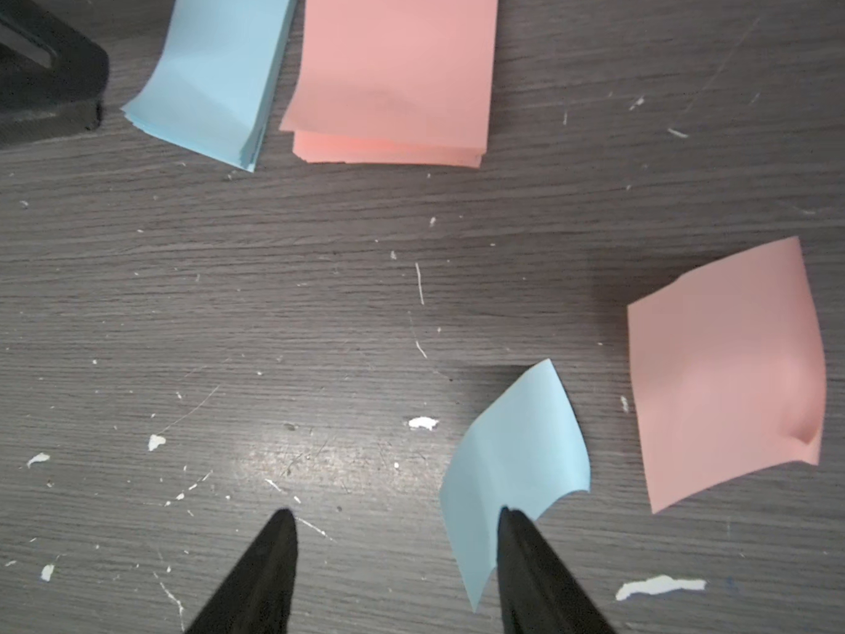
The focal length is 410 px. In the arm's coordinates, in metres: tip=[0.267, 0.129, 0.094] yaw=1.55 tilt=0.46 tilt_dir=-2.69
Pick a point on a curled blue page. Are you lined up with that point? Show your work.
Curled blue page: at (518, 463)
Where the gripper would land: (451, 407)
Offset right in the image ≈ 0.029 m
Offset up in the image ≈ -0.019 m
Image right, in the arm's axes = (cos(yaw), sin(yaw)) = (cos(1.55), sin(1.55)) = (0.021, 1.000)
Image up, in the arm's axes = (-sin(yaw), cos(yaw)) = (-1.000, 0.021)
Move = offset right × image right + offset up × image up = 0.029 × (0.021, 1.000) + (-0.019) × (-1.000, 0.021) = (0.020, 0.029) m
New position = tip + move = (0.267, 0.129) + (0.020, 0.029) = (0.287, 0.158) m
Length of the move = √(0.020² + 0.029²) = 0.035 m
Lined up (within 0.02 m)? 0.035 ≥ 0.02, so no
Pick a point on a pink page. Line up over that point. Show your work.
Pink page: at (723, 337)
Where the gripper would land: (451, 407)
Offset right in the image ≈ 0.099 m
Offset up in the image ≈ 0.034 m
Image right, in the arm's axes = (cos(yaw), sin(yaw)) = (cos(1.55), sin(1.55)) = (0.021, 1.000)
Image up, in the arm's axes = (-sin(yaw), cos(yaw)) = (-1.000, 0.021)
Move = offset right × image right + offset up × image up = 0.099 × (0.021, 1.000) + 0.034 × (-1.000, 0.021) = (-0.032, 0.100) m
New position = tip + move = (0.267, 0.129) + (-0.032, 0.100) = (0.235, 0.229) m
Length of the move = √((-0.032)² + 0.100²) = 0.105 m
Already lined up (within 0.02 m)? 0.105 ≥ 0.02, so no
